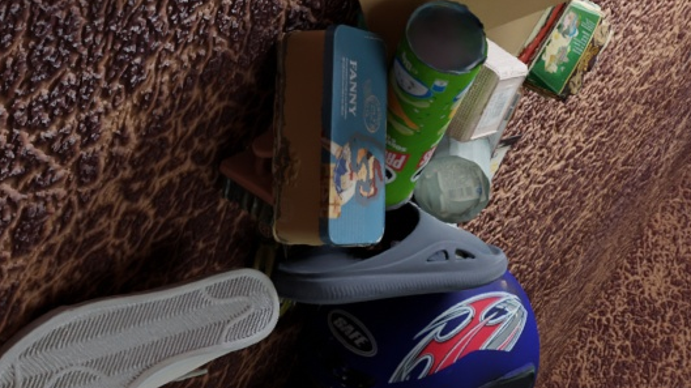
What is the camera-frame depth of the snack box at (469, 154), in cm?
141.6
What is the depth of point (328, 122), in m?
0.908
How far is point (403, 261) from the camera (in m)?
1.069
